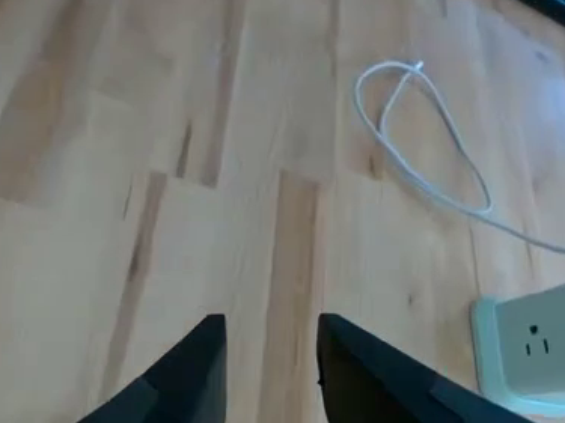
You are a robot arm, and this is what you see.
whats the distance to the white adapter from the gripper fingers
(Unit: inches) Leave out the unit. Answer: 10.7
